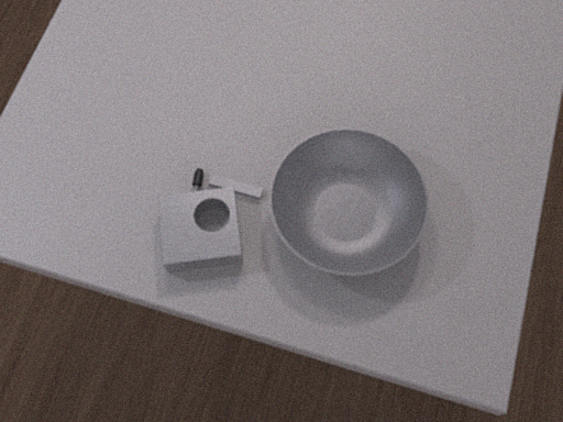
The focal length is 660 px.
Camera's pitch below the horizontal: 69 deg
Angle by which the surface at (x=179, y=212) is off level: 0 deg
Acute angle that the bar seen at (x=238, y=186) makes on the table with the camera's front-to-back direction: 74 deg
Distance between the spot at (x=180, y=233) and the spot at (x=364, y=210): 8.4 in
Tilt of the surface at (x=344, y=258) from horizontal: 35 deg
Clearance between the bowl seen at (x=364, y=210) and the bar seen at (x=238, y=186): 1.1 in
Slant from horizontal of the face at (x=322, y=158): 42 deg
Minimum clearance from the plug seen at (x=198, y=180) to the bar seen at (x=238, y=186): 0.3 in
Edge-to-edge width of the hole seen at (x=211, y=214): 1.6 in
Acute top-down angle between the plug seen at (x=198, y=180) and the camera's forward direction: 6 deg
